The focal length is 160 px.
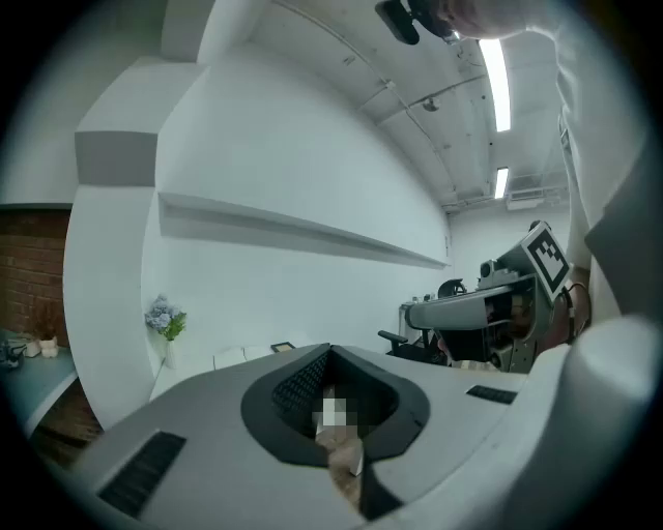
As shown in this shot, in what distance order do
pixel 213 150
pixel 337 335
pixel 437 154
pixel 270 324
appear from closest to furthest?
pixel 213 150
pixel 270 324
pixel 337 335
pixel 437 154

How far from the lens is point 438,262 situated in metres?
2.889

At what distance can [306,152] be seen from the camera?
848 mm

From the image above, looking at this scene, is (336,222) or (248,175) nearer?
(248,175)

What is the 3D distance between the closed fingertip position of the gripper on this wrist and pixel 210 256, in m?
0.796

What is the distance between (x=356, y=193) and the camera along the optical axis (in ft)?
3.723

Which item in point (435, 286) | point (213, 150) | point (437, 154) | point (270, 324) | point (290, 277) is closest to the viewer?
point (213, 150)

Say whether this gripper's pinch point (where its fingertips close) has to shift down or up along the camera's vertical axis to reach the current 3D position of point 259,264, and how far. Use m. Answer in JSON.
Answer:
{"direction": "up", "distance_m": 0.057}

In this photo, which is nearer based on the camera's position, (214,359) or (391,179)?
(214,359)

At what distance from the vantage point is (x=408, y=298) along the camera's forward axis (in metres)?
1.994

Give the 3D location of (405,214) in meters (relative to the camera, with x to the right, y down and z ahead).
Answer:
(0.887, -0.607, 1.729)

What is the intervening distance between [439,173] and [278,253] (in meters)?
3.220

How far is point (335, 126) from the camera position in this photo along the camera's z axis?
104.2cm

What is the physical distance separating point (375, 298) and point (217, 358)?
4.336ft

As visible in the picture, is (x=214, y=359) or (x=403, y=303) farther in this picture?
(x=403, y=303)

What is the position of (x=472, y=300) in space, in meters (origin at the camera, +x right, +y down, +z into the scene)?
(0.127, 0.032, 0.111)

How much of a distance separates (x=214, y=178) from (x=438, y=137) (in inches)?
114.50

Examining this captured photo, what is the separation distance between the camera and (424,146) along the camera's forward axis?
71.51 inches

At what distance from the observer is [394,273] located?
5.677ft

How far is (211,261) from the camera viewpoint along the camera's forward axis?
0.644 metres

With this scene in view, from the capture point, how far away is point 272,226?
85.6 centimetres

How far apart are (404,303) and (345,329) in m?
1.053

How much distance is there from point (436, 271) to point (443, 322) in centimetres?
368.8

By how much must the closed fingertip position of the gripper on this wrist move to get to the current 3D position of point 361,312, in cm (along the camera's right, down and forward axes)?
(24.9, 35.6, 120.9)

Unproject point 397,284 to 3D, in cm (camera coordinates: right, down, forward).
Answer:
(78.3, 22.6, 177.8)

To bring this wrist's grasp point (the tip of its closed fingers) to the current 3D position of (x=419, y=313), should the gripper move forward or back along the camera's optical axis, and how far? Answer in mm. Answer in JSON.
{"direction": "forward", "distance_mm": 30}

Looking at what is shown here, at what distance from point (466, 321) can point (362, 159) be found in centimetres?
150.3
